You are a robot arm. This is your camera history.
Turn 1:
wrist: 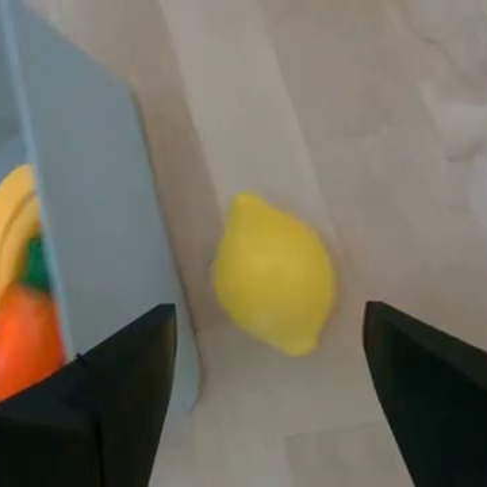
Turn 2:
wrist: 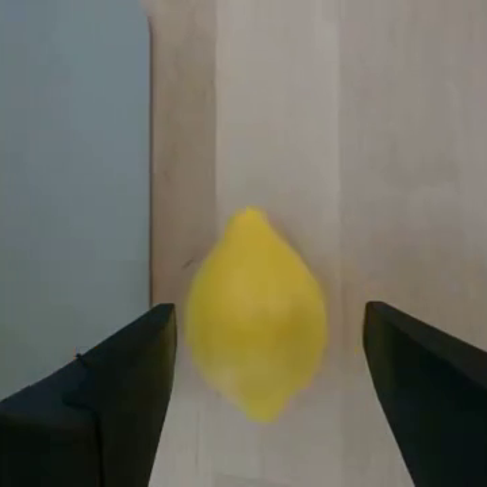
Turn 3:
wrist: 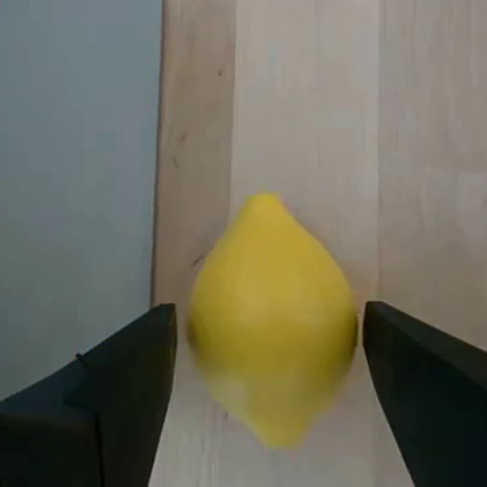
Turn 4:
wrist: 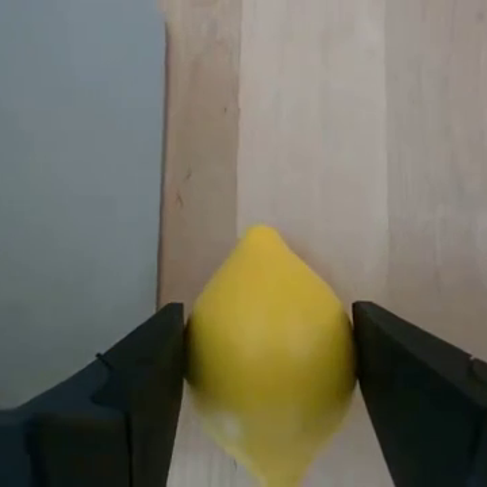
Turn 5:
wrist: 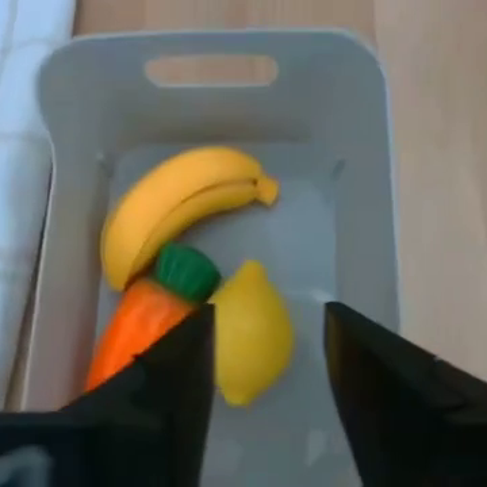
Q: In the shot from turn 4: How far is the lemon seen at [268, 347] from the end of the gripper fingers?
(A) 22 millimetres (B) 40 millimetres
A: (A)
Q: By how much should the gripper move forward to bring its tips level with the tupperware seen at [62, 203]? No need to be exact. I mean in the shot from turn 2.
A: 24 millimetres
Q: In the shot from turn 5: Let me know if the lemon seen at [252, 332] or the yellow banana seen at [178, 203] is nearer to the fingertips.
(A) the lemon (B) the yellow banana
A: (A)
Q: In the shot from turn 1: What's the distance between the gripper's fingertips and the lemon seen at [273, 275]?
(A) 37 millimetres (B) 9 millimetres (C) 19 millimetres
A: (A)
